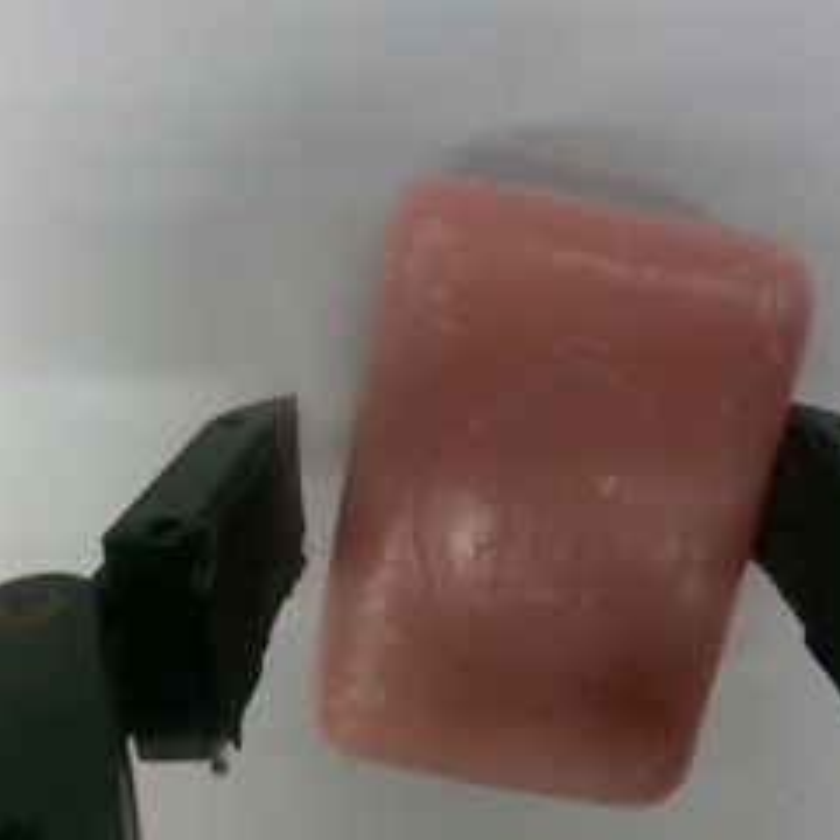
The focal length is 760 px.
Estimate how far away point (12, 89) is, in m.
0.110
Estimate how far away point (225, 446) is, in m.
0.084
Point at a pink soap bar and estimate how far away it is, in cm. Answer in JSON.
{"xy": [593, 323], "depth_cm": 8.8}
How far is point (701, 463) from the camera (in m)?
0.092
